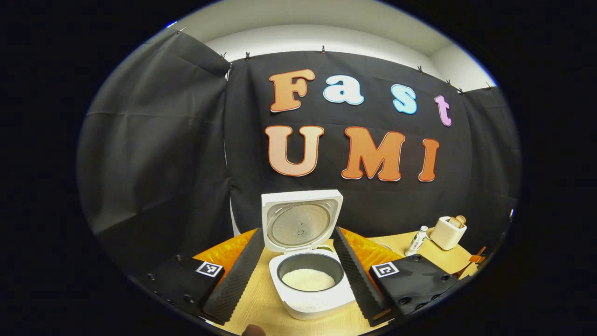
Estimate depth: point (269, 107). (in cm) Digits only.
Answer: 81.1
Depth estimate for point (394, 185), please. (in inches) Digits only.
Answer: 28.5
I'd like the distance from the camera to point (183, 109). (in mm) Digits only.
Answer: 512
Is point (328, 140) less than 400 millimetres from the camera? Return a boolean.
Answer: false
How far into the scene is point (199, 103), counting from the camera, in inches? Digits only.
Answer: 24.0
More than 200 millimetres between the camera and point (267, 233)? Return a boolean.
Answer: true
